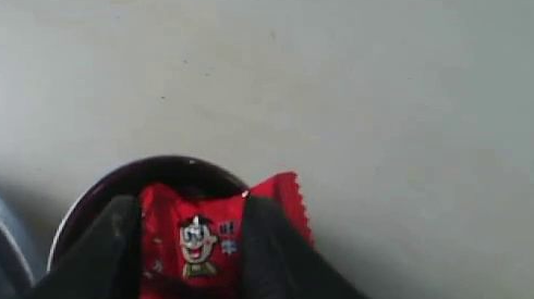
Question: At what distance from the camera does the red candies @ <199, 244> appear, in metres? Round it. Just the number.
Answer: 0.13

